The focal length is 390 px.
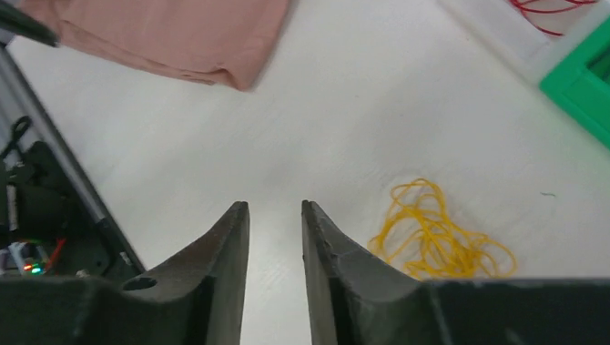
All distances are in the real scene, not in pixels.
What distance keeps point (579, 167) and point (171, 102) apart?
370 millimetres

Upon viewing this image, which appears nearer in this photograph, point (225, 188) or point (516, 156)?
point (516, 156)

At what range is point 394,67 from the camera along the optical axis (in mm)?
349

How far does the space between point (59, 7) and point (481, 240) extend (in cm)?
54.1

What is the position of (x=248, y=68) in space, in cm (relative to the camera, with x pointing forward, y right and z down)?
(37.9, -5.6, -10.2)

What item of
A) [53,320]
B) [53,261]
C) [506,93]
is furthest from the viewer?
[53,261]

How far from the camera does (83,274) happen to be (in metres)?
0.402

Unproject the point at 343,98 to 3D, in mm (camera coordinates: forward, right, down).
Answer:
(359, 34, -67)

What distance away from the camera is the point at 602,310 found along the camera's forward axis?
35 mm

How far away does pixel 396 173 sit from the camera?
1.095 ft

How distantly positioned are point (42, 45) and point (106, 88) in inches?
5.60

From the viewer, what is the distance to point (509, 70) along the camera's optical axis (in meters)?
0.322

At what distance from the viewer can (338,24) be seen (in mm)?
373

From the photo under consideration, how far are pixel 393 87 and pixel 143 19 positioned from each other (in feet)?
0.961

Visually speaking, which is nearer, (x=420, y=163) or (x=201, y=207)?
(x=420, y=163)

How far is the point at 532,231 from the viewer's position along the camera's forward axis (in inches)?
11.76

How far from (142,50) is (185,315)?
445 mm

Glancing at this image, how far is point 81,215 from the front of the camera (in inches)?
16.38

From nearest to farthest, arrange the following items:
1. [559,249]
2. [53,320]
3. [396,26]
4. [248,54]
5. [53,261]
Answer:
[53,320], [559,249], [396,26], [248,54], [53,261]

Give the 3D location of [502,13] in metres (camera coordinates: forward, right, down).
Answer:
(0.291, 0.142, -0.116)

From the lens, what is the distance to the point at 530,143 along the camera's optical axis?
309mm

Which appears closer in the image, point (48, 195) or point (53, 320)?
point (53, 320)

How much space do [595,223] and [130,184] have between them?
1.353 ft
